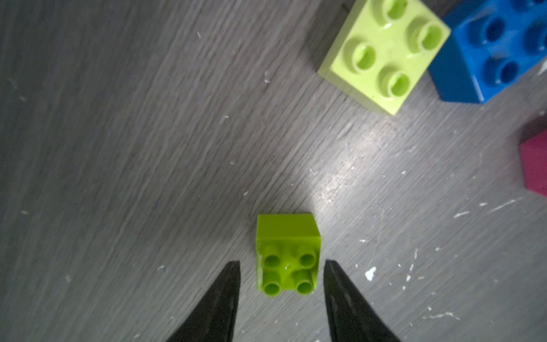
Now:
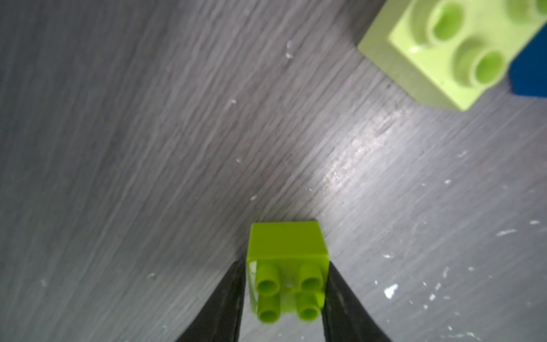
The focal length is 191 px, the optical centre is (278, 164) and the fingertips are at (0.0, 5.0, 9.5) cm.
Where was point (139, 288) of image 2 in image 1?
[150, 280]
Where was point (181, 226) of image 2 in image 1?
[186, 221]
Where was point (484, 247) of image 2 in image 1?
[445, 229]
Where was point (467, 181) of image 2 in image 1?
[420, 171]
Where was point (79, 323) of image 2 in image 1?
[96, 317]
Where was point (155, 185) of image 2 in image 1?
[166, 186]
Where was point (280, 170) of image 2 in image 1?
[266, 169]
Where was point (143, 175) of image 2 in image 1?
[156, 178]
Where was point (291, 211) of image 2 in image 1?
[277, 203]
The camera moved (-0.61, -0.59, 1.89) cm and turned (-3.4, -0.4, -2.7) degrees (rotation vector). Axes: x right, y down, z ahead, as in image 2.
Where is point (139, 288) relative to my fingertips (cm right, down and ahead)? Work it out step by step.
Same point in image 1: (150, 280)
Lens distortion: small
Without the rotation = (150, 280) rotated by (3.4, 0.4, 2.7) degrees = (151, 259)
Shift in y = 259 - 288 = -29 px
Pixels from centre = 259 - 164 = 95 px
Depth = (focal length * move down - pixels from centre * move ahead) / shift = (191 * (-0.59) - 95 * 1.89) / (-29) = (-112.69 - 179.55) / (-29) = -292.24 / (-29) = 10.1 cm
Right of the camera ~ -7.4 cm
Down from the camera ~ 6.1 cm
From the fingertips = (right, down, depth) - fingertips = (-7.4, 6.1, 10.1) - (0.0, 5.0, 9.5) = (-7.4, 1.1, 0.6) cm
Between the fingers? no
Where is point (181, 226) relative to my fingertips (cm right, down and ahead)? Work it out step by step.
Same point in image 1: (186, 221)
Lens distortion: small
Without the rotation = (186, 221) rotated by (3.4, 0.4, 2.7) degrees = (187, 204)
Shift in y = 204 - 226 = -22 px
Pixels from centre = 204 - 164 = 40 px
Depth = (focal length * move down - pixels from centre * move ahead) / shift = (191 * (-0.59) - 40 * 1.89) / (-22) = (-112.69 - 75.6) / (-22) = -188.29 / (-22) = 8.6 cm
Right of the camera ~ -4.4 cm
Down from the camera ~ 2.6 cm
From the fingertips = (right, down, depth) - fingertips = (-4.4, 2.6, 8.6) - (0.0, 5.0, 9.5) = (-4.4, -2.4, -0.9) cm
Between the fingers? no
